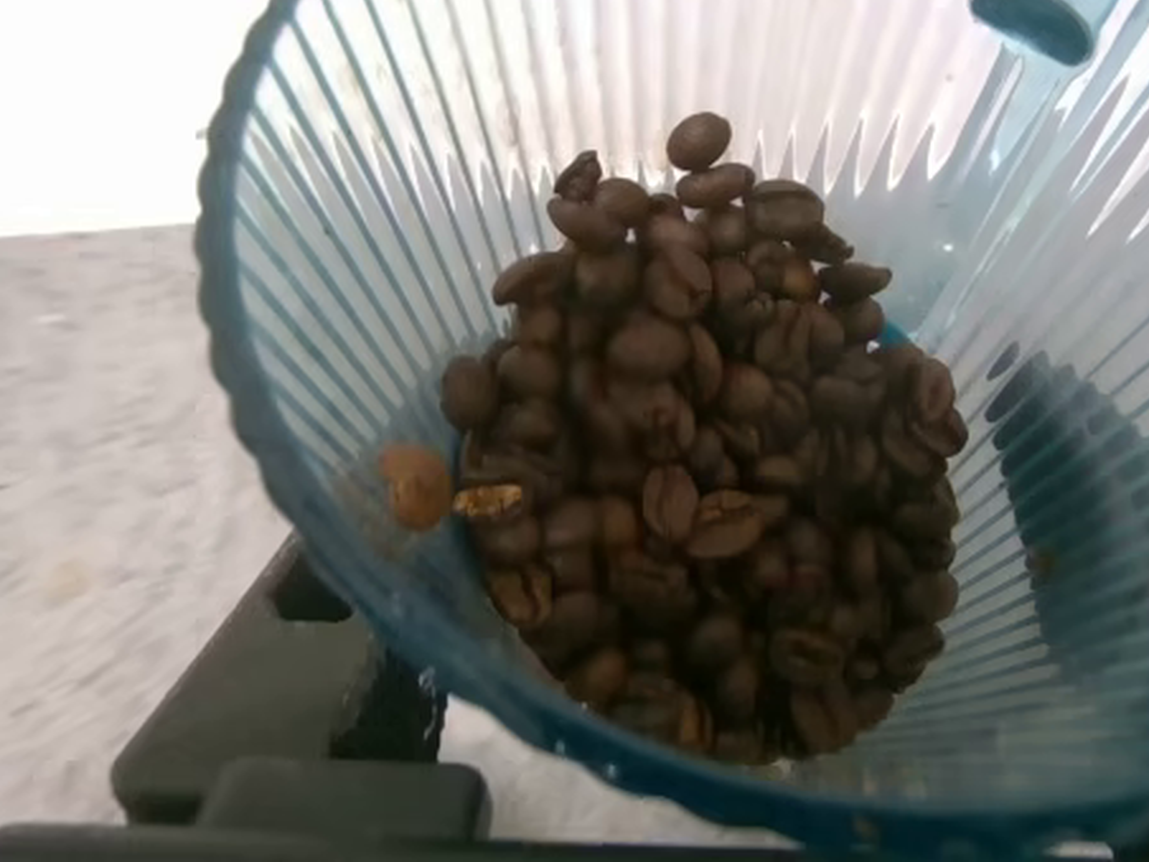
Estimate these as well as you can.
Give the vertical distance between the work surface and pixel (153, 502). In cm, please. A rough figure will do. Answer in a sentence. Relative to the work surface, the height of pixel (153, 502) is 0 cm.
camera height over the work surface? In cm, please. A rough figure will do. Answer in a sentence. The lens's height over the work surface is 25 cm.
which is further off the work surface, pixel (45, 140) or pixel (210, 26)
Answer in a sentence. The one that's higher is pixel (210, 26).
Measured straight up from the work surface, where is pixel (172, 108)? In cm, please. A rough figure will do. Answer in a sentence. Pixel (172, 108) is 5 cm above the work surface.
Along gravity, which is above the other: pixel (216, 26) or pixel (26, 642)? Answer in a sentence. The one that's higher is pixel (216, 26).
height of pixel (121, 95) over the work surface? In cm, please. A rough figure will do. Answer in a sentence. Pixel (121, 95) is 6 cm above the work surface.
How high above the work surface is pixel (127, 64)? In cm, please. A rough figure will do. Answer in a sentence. Measured up from the work surface, pixel (127, 64) is at 7 cm.
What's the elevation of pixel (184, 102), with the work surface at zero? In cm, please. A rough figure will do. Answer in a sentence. Measured up from the work surface, pixel (184, 102) is at 5 cm.
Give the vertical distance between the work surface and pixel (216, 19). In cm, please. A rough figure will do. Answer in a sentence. Pixel (216, 19) is 8 cm above the work surface.
